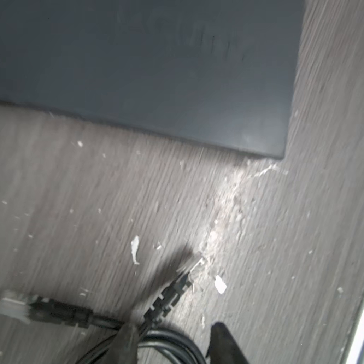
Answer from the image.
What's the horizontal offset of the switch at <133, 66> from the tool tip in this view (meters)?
About 0.018 m to the left, I think.
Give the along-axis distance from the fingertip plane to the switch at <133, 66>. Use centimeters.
7.3 cm from the fingertips.
